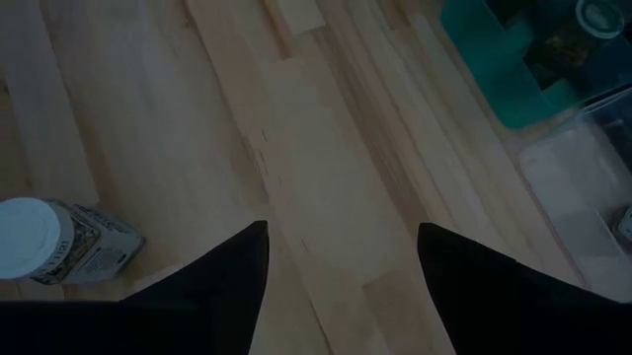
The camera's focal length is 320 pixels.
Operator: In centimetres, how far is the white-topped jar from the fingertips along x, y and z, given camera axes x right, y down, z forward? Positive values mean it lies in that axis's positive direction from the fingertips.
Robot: -15.5, 2.0, 7.5
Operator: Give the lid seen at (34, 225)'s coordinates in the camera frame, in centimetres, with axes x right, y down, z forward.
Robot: -15.7, 2.6, 17.7
